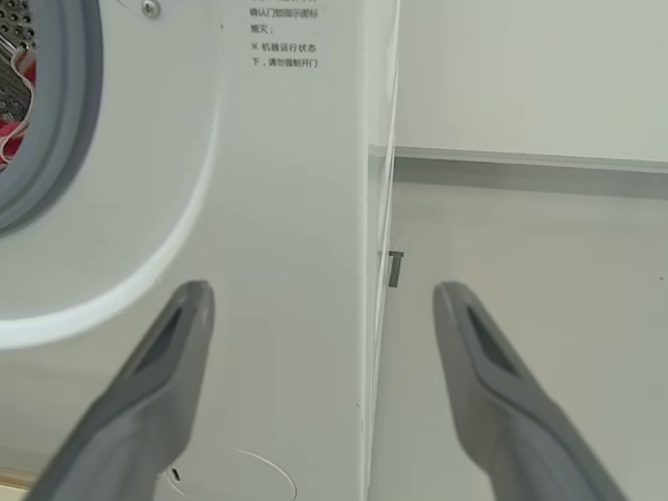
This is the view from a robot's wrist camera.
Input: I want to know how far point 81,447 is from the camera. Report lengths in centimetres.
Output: around 6.6 centimetres
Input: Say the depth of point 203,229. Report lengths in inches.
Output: around 10.9 inches
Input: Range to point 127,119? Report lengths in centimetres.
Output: around 26.4 centimetres
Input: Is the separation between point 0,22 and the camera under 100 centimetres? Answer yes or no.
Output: yes
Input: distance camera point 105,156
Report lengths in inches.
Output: around 11.0 inches
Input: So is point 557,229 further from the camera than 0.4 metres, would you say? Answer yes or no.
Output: yes
